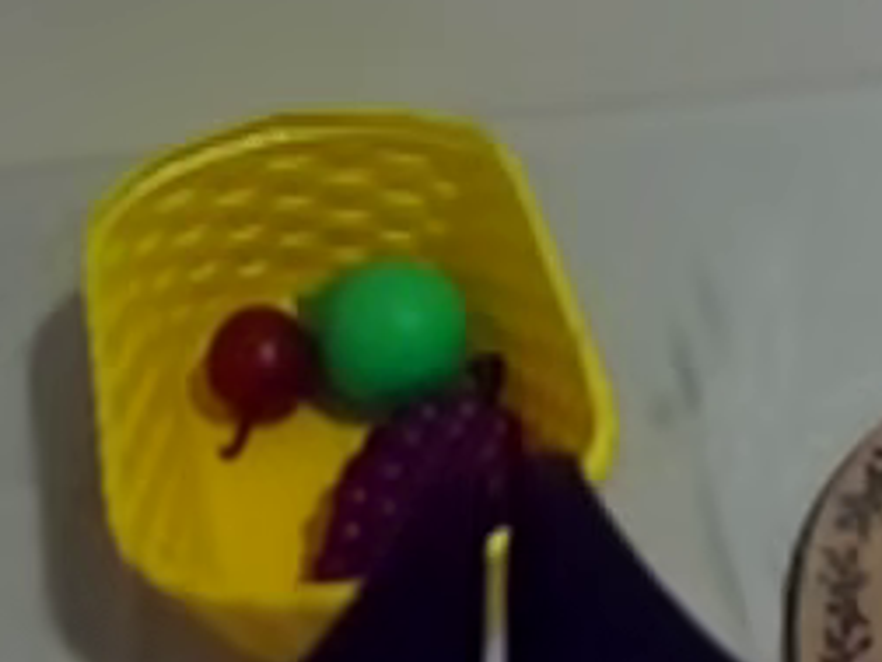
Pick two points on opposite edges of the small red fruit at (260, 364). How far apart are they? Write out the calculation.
Physical span ≈ 4.9 cm
Edges: (250, 310), (271, 420)
Span in the image = √((271 − 250)² + (420 − 310)²) = 112 px
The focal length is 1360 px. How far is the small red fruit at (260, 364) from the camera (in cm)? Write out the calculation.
Depth = focal length × physical span / span in the image = 1360 × 4.9 / 112 = 59.5 cm
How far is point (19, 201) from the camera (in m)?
0.714
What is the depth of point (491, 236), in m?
0.587
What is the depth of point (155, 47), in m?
0.695
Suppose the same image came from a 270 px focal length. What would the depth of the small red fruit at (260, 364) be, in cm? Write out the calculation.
Depth = focal length × physical span / span in the image = 270 × 4.9 / 112 = 11.8 cm
